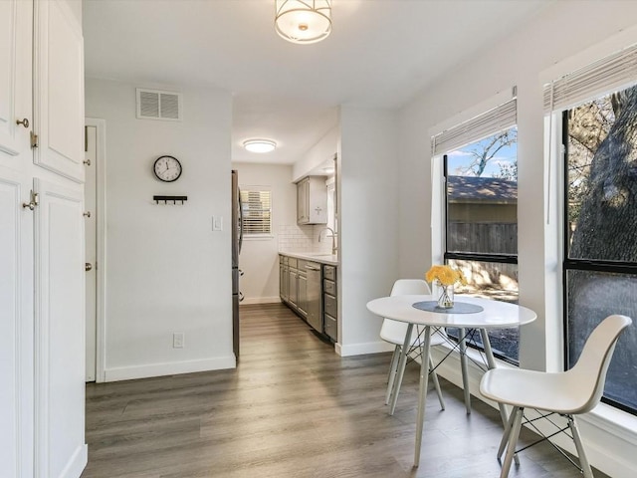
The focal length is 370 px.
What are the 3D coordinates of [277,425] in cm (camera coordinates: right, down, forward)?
(-25, 114, 224)

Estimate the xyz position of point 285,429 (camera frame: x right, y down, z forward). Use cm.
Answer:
(-20, 114, 219)

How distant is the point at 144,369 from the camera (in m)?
3.06

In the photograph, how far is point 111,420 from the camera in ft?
7.64

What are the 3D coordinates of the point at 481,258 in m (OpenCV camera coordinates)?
(1.21, 0.14, 2.72)

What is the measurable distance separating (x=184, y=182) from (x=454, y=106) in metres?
2.31

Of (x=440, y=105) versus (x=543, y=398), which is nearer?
(x=543, y=398)

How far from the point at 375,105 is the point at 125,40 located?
7.16 feet

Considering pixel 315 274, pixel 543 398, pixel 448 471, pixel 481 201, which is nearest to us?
pixel 543 398

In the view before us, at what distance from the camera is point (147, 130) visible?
307 centimetres

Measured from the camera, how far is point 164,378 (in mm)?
3031

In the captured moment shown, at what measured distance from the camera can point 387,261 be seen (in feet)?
12.2

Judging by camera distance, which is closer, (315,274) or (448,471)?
(448,471)

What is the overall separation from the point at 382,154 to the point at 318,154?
4.64ft

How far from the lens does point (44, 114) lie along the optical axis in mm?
1366

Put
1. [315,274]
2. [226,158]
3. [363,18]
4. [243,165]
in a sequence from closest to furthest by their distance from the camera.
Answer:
1. [363,18]
2. [226,158]
3. [315,274]
4. [243,165]

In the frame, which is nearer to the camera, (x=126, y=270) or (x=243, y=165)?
(x=126, y=270)

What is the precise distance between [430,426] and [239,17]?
269 centimetres

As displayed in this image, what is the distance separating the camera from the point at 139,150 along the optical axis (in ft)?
10.0

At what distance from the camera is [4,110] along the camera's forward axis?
1122 millimetres

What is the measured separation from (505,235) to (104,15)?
284 cm

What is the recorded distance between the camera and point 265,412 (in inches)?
94.8

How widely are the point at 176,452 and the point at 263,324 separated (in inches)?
117
